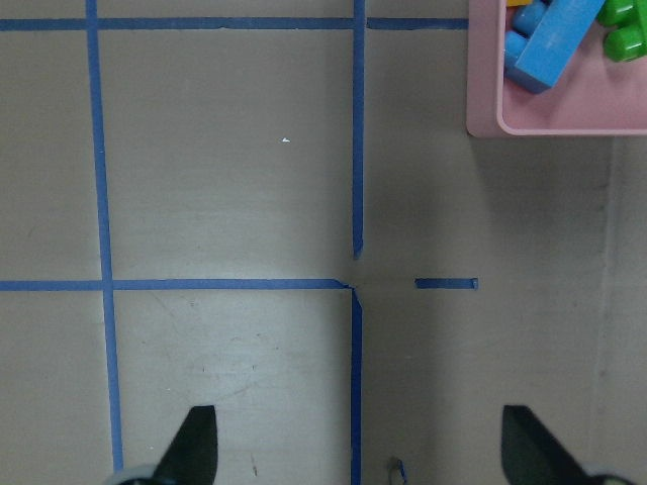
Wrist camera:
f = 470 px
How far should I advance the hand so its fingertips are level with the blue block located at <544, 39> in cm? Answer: 25.5 cm forward.
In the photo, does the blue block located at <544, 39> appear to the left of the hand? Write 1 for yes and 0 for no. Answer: 0
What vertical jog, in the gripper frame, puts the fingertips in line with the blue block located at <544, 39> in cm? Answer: Just 20.1 cm up.
